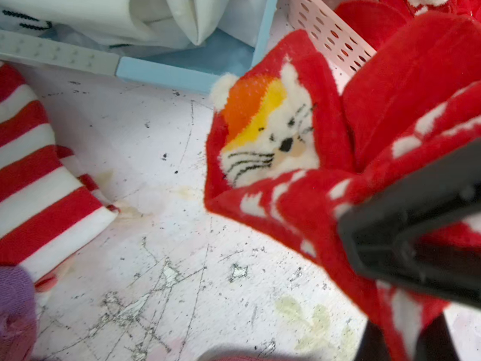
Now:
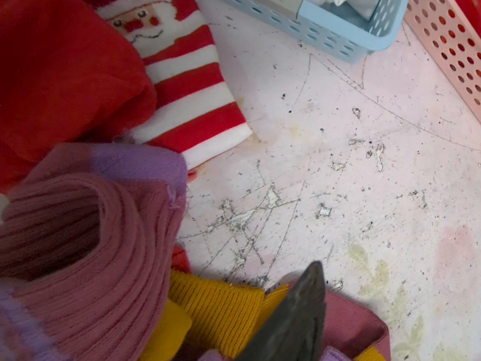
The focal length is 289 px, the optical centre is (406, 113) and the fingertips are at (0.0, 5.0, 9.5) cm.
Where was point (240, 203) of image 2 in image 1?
[129, 292]
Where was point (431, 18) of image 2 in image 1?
[324, 33]
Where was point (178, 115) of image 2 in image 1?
[3, 222]
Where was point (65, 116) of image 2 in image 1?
out of view
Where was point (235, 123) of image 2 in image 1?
[89, 210]
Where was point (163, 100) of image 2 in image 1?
out of view
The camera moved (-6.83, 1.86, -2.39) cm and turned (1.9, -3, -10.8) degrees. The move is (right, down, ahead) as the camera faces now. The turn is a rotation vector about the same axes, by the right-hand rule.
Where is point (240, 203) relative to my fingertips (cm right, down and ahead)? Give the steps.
In image 1: (129, 292)
Lens distortion: small
Without the rotation = (129, 292) rotated by (-1.9, 3, 10.8) degrees = (124, 244)
Disparity in x = 124 - 240 = -116 px
Pixels from centre = 124 - 406 = -282 px
Depth = (focal length · move right - pixels from centre · move ahead) / disparity = (289 · (-6.83) - (-282) · (-2.39)) / (-116) = (-1973.87 - 673.98) / (-116) = -2647.85 / (-116) = 22.8 cm
Right of the camera ≈ -13.0 cm
Down from the camera ≈ 6.7 cm
From the fingertips = (right, down, depth) - fingertips = (-13.0, 6.7, 22.8) - (0.0, 5.0, 9.5) = (-13.0, 1.7, 13.3) cm
If I closed now, would that point be between the fingertips? no
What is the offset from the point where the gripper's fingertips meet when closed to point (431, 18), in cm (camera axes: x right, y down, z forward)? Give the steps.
In image 1: (324, 33)
Lens distortion: small
Without the rotation = (324, 33) rotated by (-1.9, 3, 10.8) degrees = (356, 32)
Disparity in x = 356 - 431 = -75 px
Pixels from centre = 356 - 406 = -50 px
Depth = (focal length · move right - pixels from centre · move ahead) / disparity = (289 · (-6.83) - (-50) · (-2.39)) / (-75) = (-1973.87 - 119.5) / (-75) = -2093.37 / (-75) = 27.9 cm
Right of the camera ≈ 2.4 cm
Down from the camera ≈ -8.6 cm
From the fingertips = (right, down, depth) - fingertips = (2.4, -8.6, 27.9) - (0.0, 5.0, 9.5) = (2.4, -13.6, 18.4) cm
If I closed now, would that point be between the fingertips? no
